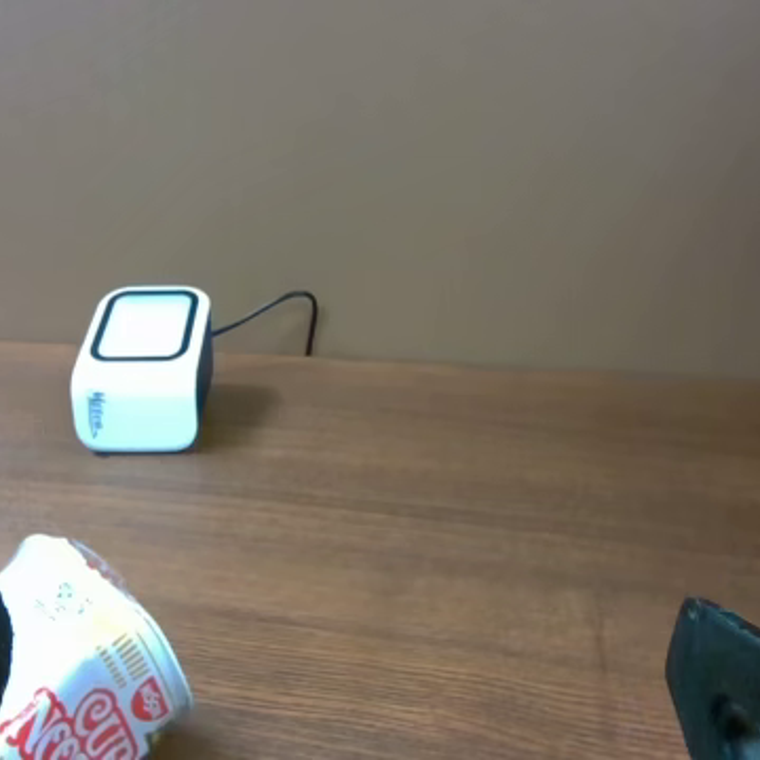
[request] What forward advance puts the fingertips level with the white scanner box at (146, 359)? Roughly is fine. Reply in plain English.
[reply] Measured along the approach axis, the fingertips are short of the white scanner box by 38 cm.
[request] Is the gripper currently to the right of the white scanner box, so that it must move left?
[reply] yes
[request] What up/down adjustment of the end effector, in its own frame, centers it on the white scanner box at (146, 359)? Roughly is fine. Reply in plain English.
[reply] The up/down offset of the white scanner box at (146, 359) from the tool axis, in the gripper's own frame, is 12 cm down.
